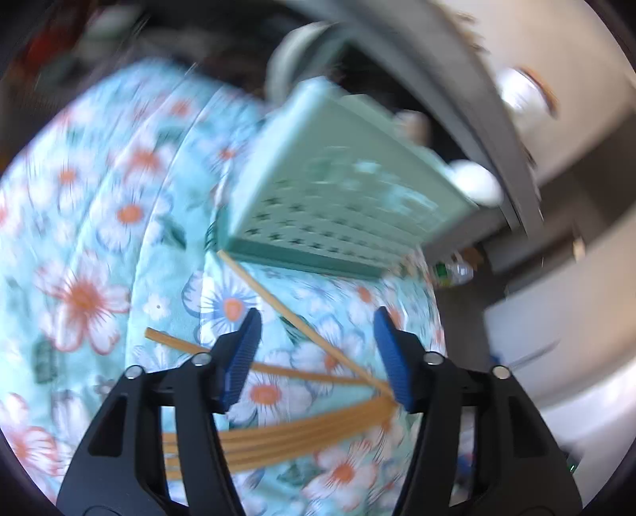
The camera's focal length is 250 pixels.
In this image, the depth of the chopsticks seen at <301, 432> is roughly 13cm.
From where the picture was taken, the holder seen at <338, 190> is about 15cm away.
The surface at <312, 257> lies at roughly 21cm from the camera.
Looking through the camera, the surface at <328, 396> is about 16cm away.
